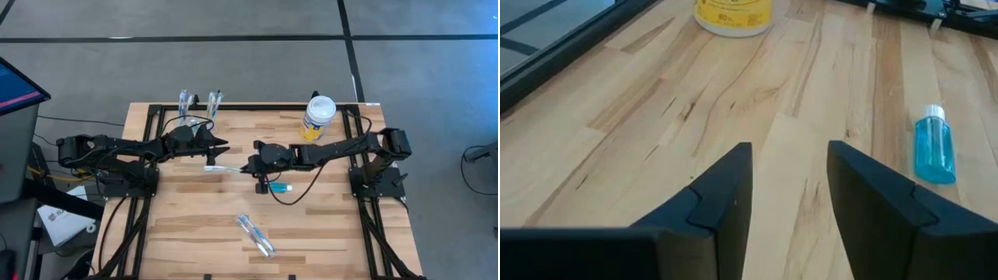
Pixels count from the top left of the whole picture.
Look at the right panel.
Prompt: Do you know how far the fingertips are from the small teal-blue tube at (936, 144) in cm? Roughly is fine.
Response: 26 cm

